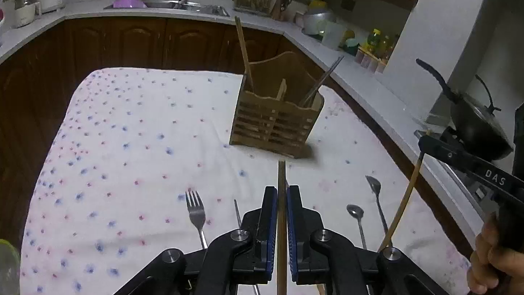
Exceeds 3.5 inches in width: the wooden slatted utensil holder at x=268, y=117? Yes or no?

Yes.

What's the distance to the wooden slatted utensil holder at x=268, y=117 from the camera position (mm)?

Roughly 397 millimetres from the viewpoint.

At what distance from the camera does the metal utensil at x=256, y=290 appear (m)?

About 0.229 metres from the camera.

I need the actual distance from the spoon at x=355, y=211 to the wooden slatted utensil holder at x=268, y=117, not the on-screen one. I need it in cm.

About 23.5 centimetres.

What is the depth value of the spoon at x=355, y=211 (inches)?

I'd estimate 15.1 inches.

